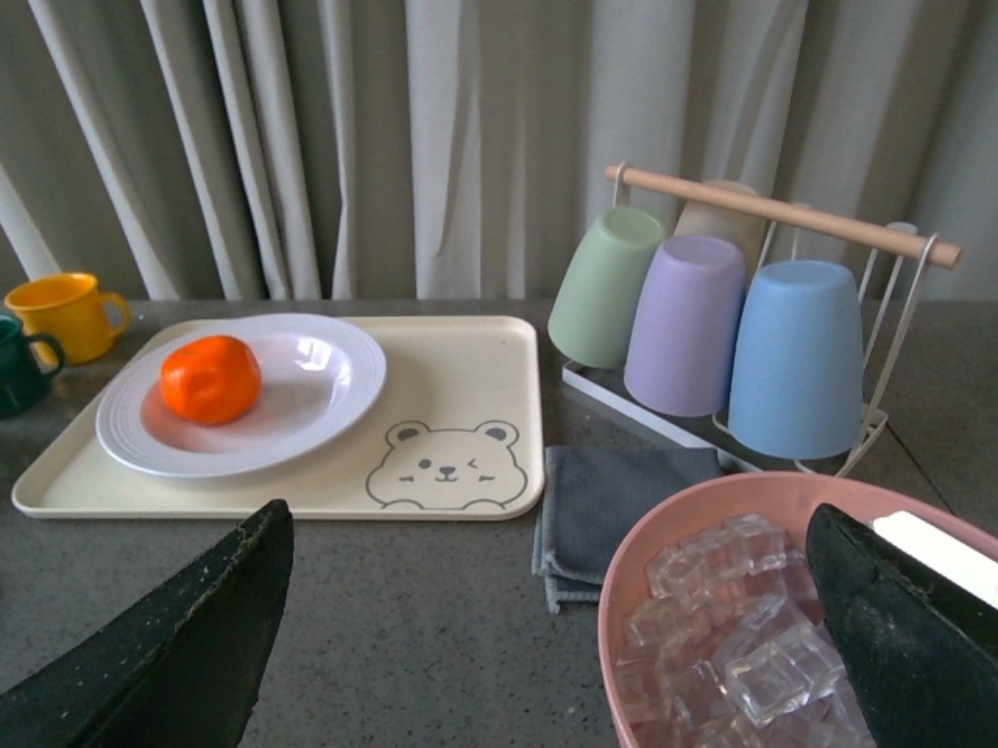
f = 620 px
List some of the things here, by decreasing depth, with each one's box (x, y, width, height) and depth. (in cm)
- yellow mug: [5, 273, 124, 92], 58.7 cm
- white plate: [95, 313, 292, 165], 55.4 cm
- green cup: [0, 315, 65, 104], 53.2 cm
- cream bear tray: [12, 316, 532, 204], 49.3 cm
- orange persimmon: [159, 335, 103, 90], 46.9 cm
- green cup: [547, 206, 119, 163], 45.0 cm
- dark gray cloth: [532, 446, 192, 166], 41.2 cm
- purple cup: [624, 235, 121, 181], 39.6 cm
- blue cup: [728, 260, 136, 200], 35.6 cm
- pink bowl: [597, 472, 401, 276], 30.8 cm
- clear plastic cube: [722, 513, 69, 60], 29.2 cm
- clear plastic cube: [678, 527, 70, 56], 29.1 cm
- clear plastic cube: [624, 598, 67, 52], 27.4 cm
- white rectangular object: [870, 511, 128, 97], 26.9 cm
- clear plastic cube: [666, 661, 68, 73], 25.4 cm
- clear plastic cube: [773, 623, 72, 77], 25.3 cm
- clear plastic cube: [613, 659, 59, 64], 25.2 cm
- clear plastic cube: [725, 642, 83, 86], 25.2 cm

